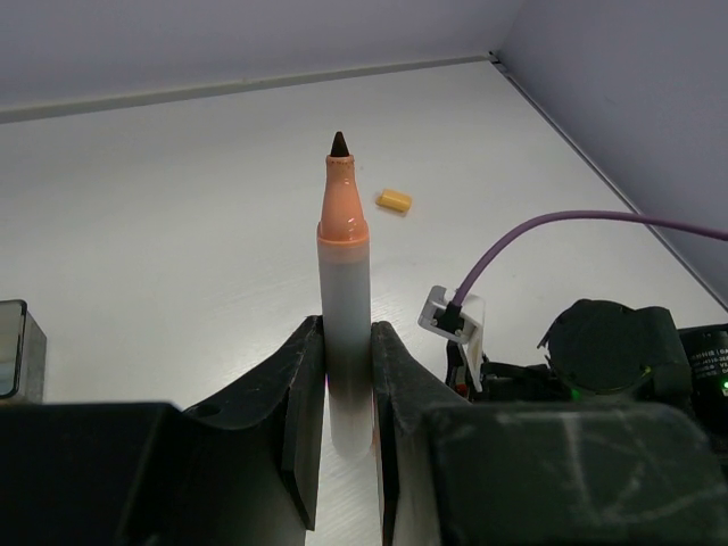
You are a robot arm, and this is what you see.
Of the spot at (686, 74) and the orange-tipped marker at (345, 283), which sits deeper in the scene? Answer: the spot at (686, 74)
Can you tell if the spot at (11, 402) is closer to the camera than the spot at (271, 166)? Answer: yes
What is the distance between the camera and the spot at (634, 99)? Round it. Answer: about 74 cm
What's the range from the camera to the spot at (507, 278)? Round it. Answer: about 59 cm
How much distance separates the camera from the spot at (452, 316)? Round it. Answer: about 33 cm
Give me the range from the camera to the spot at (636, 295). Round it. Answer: about 64 cm
